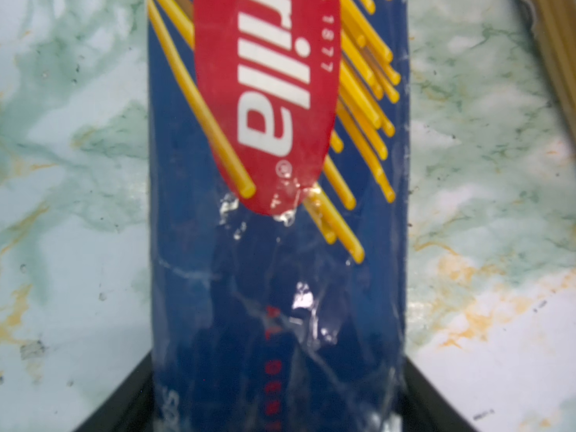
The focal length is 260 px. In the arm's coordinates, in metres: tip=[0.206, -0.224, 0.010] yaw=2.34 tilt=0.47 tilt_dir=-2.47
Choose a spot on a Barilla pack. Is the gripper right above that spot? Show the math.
Barilla pack: pixel (279, 47)
Going straight down, the gripper lands at: (270, 327)
Offset right in the picture ≈ 0.000 m
Offset up in the picture ≈ 0.081 m
Picture right, in the arm's axes = (cos(yaw), sin(yaw)) = (cos(2.34), sin(2.34)) = (-0.696, 0.718)
Picture up, in the arm's axes = (-sin(yaw), cos(yaw)) = (-0.718, -0.696)
Move = offset right × picture right + offset up × picture up = 0.000 × (-0.696, 0.718) + 0.081 × (-0.718, -0.696) = (-0.058, -0.056) m
Goal = tip + move = (0.206, -0.224) + (-0.058, -0.056) = (0.148, -0.280) m
Length of the move = √((-0.058)² + (-0.056)²) = 0.081 m
Lined up (within 0.02 m)? 0.081 ≥ 0.02, so no
